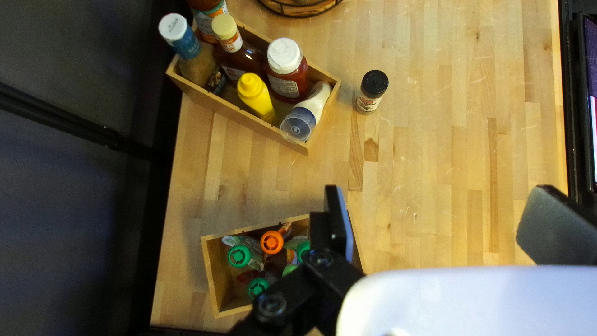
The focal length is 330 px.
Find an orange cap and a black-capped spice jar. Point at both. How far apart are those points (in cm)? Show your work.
Orange cap: at (272, 240), depth ≈ 45.8 cm
Black-capped spice jar: at (374, 84), depth ≈ 55.5 cm
Difference across the image ≈ 29.6 cm
Depth difference = 55.5 − 45.8 = 9.7 cm
Distance = √(difference across the image² + depth difference²) = √(29.6² + 9.7²) = 31.1 cm
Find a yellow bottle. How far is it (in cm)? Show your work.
Position in the image: (253, 93)
Edges: (249, 106), (268, 91)
Apparent span = √((268 − 249)² + (106 − 91)²) = 24 px
True span ≈ 3.9 cm
Distance = focal length × true span ÷ apparent span = 330 × 3.9 ÷ 24 = 53.6 cm
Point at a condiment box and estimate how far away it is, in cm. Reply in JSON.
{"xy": [227, 105], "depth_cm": 57.2}
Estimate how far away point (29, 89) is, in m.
0.528
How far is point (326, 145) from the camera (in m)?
0.651
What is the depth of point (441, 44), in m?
0.672
